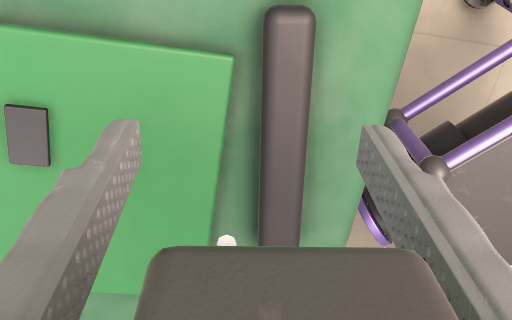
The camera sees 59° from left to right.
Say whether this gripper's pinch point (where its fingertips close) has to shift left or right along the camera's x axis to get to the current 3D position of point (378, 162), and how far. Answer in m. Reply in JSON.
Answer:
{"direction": "right", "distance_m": 0.041}

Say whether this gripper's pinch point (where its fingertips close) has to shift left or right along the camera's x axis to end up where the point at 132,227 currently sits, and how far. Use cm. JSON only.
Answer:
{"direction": "left", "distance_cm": 7.8}

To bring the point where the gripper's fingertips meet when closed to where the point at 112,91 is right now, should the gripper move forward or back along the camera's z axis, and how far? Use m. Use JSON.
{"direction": "forward", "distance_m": 0.081}

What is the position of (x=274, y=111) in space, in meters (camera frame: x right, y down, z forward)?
(0.010, -0.027, 0.250)

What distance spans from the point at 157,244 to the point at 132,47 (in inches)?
5.17

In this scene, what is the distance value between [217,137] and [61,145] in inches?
3.54

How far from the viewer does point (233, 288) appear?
0.04m

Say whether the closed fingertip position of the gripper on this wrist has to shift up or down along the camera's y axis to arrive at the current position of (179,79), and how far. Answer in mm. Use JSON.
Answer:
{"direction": "up", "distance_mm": 38}

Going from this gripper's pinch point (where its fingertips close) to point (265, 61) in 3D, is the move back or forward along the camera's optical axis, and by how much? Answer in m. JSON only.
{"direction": "forward", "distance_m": 0.072}

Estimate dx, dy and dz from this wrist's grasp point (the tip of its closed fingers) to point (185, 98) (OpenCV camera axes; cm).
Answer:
(-3.8, -2.8, 8.7)

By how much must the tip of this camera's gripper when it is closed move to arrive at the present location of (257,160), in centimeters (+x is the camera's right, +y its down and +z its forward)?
(0.3, 0.7, 11.8)

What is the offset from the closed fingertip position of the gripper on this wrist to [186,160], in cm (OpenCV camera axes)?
(-4.0, 0.7, 10.5)

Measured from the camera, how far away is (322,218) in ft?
1.01

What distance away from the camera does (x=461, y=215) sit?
0.12 m

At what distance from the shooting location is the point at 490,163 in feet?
1.57

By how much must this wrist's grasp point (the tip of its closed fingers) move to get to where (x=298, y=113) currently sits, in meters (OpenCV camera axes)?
(0.025, -0.019, 0.082)

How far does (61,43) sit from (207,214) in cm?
13.2

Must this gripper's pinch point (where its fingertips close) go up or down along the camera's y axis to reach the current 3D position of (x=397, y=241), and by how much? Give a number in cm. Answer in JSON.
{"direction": "down", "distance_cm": 3.0}

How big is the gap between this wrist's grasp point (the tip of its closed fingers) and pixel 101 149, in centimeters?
5.4

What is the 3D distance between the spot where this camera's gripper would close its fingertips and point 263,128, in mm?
91
